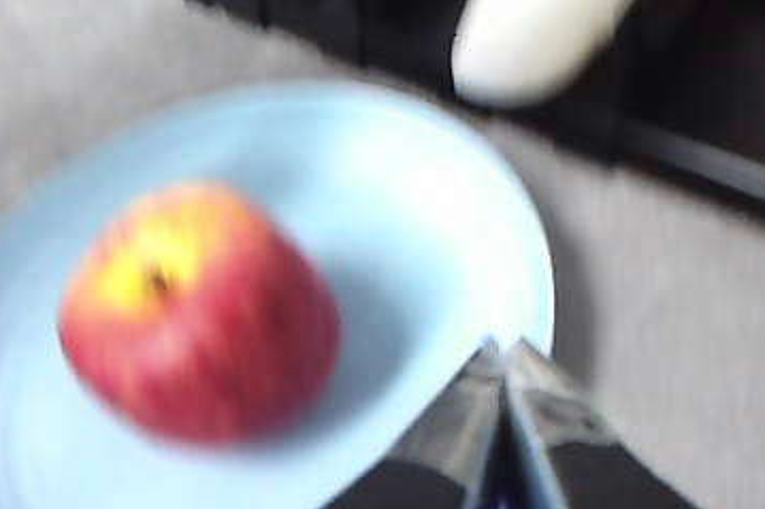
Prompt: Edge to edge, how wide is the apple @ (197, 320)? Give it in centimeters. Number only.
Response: 7

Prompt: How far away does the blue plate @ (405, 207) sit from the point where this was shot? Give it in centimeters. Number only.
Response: 34

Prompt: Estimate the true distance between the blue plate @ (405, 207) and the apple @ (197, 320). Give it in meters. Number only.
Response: 0.11

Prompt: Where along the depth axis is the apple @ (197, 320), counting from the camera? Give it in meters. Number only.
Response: 0.24

